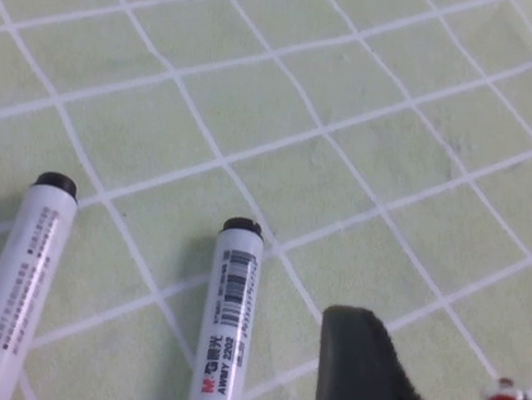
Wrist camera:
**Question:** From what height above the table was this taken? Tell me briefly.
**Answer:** It's 20.9 centimeters up.

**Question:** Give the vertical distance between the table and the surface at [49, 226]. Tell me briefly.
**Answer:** It's 1.5 centimeters up.

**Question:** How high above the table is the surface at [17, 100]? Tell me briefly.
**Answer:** Its height is 0.0 centimeters.

